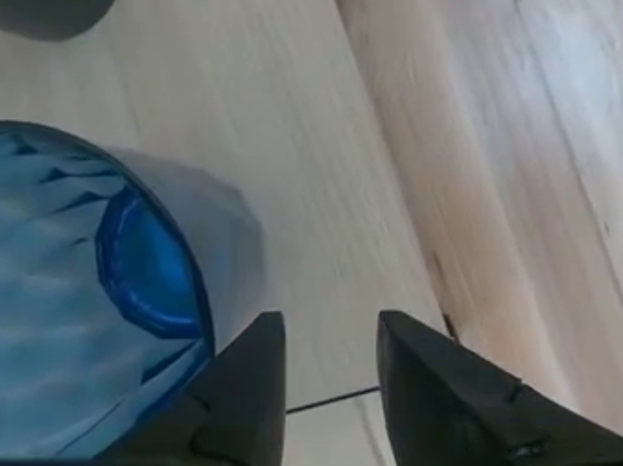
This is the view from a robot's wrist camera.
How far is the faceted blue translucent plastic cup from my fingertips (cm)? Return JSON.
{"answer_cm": 14.2}
